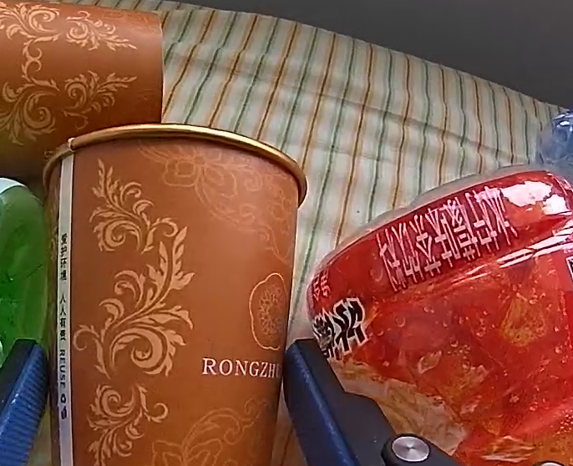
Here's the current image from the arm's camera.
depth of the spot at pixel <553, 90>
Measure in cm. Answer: Approx. 36 cm.
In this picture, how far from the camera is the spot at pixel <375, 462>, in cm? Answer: Approx. 8 cm.
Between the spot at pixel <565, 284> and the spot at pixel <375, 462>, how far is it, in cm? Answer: Approx. 5 cm.
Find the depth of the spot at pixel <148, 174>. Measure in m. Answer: Approx. 0.10 m.
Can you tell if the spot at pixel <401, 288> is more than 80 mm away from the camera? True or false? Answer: True.
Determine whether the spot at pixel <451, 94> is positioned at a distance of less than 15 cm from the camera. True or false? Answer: False.
